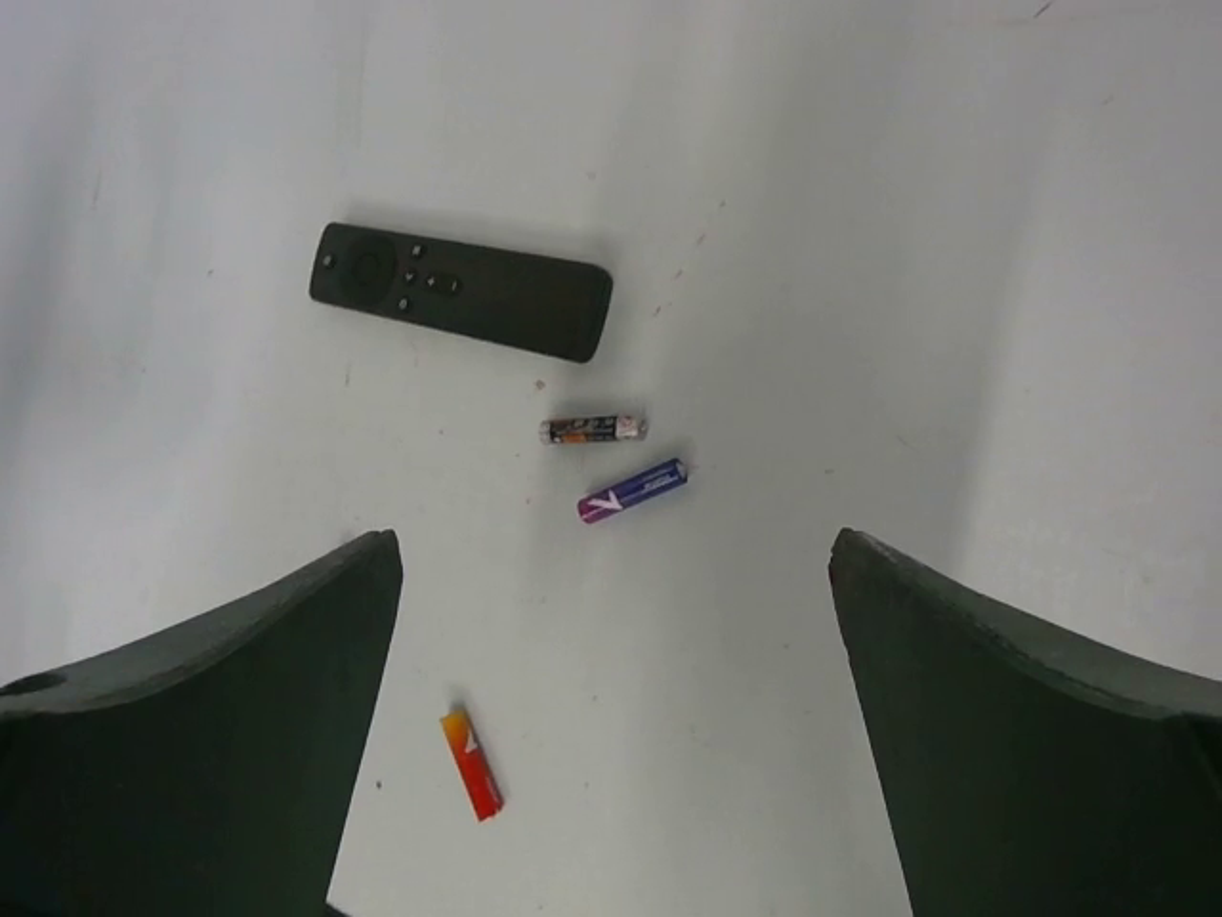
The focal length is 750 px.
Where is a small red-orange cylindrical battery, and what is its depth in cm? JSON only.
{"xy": [455, 725], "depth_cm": 30.7}
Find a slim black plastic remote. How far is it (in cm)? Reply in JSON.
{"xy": [520, 300], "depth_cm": 30.2}
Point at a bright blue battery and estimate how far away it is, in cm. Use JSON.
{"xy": [669, 476], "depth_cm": 27.4}
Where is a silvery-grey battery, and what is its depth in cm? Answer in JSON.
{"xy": [613, 428], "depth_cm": 28.4}
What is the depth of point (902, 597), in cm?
11.4
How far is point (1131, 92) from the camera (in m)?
0.228
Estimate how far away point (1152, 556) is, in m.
0.218
